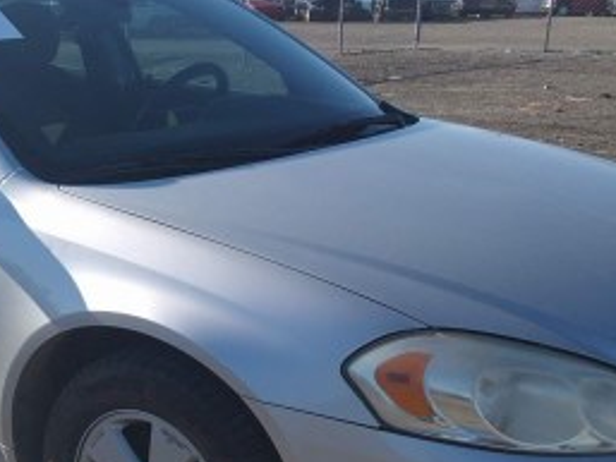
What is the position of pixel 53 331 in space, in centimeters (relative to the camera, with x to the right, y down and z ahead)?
(-61, 24, 285)

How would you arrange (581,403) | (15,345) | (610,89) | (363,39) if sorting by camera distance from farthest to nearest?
1. (363,39)
2. (610,89)
3. (15,345)
4. (581,403)

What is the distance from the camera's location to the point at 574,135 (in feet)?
36.4

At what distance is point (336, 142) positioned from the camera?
12.1 ft

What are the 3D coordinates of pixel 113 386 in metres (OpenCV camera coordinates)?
(-0.45, 0.36, 2.77)

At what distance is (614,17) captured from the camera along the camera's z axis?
146 ft

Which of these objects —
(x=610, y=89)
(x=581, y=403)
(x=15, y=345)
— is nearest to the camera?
(x=581, y=403)

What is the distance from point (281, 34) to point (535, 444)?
2402 millimetres

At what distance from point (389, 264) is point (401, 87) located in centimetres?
1335

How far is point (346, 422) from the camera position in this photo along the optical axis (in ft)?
8.09

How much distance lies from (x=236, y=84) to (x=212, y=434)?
5.27 feet

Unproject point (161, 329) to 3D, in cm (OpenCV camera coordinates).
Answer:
(-33, 22, 266)

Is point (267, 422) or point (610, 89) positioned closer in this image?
point (267, 422)

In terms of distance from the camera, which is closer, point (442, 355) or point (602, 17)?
point (442, 355)

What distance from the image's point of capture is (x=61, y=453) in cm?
293

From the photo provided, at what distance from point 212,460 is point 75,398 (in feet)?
1.41

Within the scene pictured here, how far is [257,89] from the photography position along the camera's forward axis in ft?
12.9

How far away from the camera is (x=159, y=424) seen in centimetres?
273

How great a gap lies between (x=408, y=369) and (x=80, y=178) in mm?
1069

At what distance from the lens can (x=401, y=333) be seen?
2514 mm

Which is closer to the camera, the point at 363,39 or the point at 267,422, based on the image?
the point at 267,422

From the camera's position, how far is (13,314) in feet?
9.61

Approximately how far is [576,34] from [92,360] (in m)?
30.5
